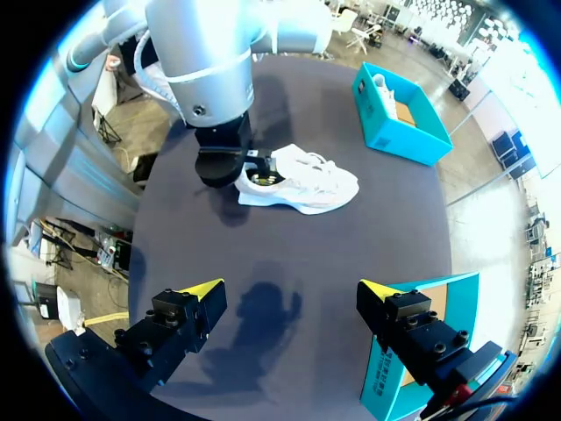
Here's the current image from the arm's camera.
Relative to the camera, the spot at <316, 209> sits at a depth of 41.9 cm.
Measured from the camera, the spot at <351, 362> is 33.2 cm away.
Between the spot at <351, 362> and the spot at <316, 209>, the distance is 39.8 cm.
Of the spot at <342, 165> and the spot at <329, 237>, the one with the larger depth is the spot at <342, 165>.
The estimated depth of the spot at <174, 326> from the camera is 5.1 cm.
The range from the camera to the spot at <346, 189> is 39.8 cm.
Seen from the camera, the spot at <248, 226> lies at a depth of 40.7 cm.
